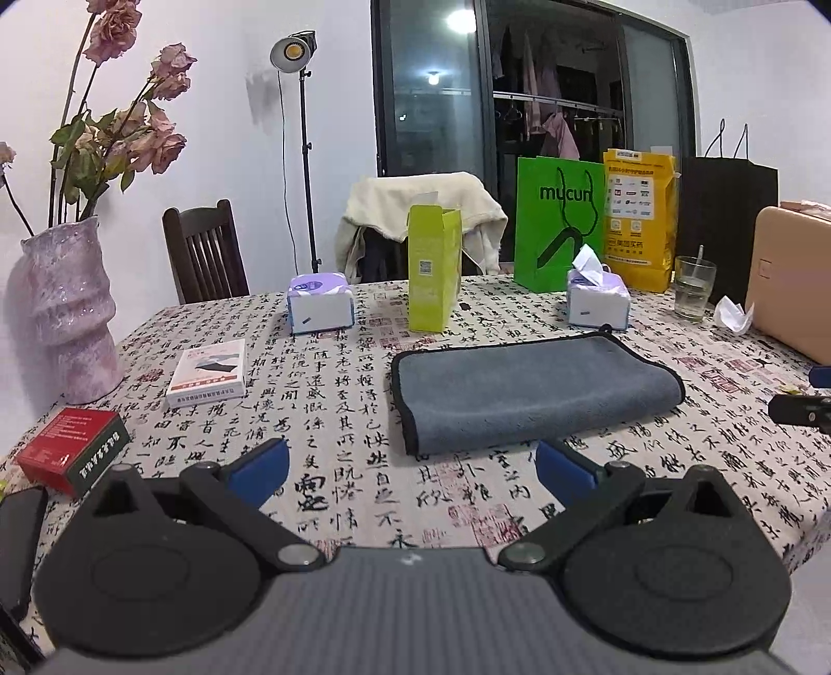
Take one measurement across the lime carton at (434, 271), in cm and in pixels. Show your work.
Real size ≈ 18.2 cm
Opposite edges: (434, 204), (435, 332)
Size in pixels = √((435 − 434)² + (332 − 204)²) = 128 px
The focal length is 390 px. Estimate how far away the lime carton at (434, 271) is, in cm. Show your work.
Distance from the camera = focal length × real size / size in pixels = 390 × 18.2 / 128 = 55.5 cm
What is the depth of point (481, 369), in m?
0.425
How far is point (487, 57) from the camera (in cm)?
176.5
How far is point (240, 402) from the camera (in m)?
0.398
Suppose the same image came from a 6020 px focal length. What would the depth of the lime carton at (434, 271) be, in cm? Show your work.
Distance from the camera = focal length × real size / size in pixels = 6020 × 18.2 / 128 = 856.0 cm
